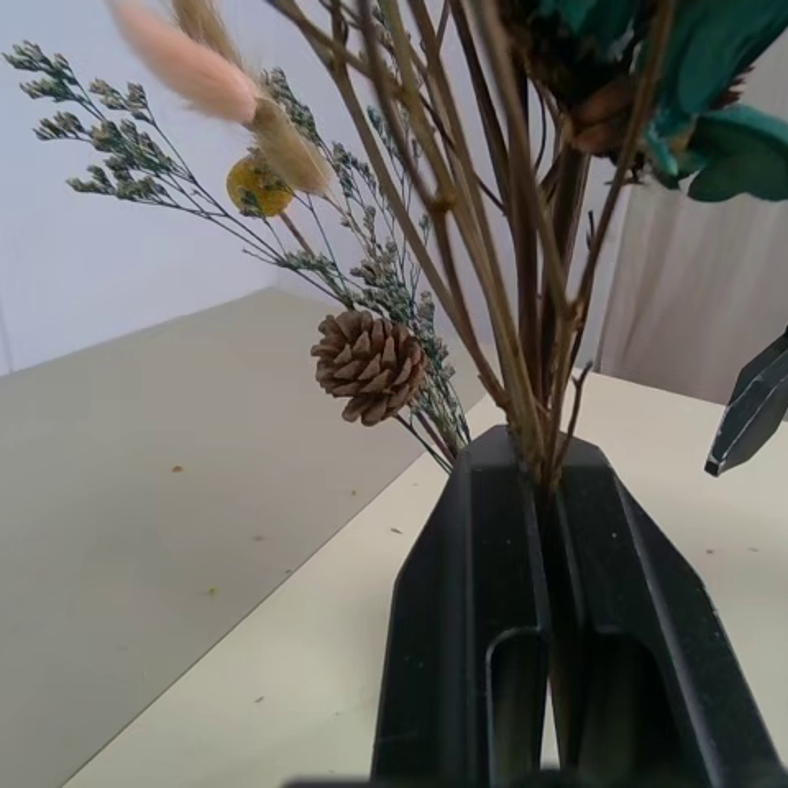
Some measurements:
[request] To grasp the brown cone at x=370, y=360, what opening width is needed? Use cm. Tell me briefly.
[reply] Around 3.3 cm across.
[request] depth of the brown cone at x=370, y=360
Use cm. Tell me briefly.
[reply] About 20.8 cm from the camera.
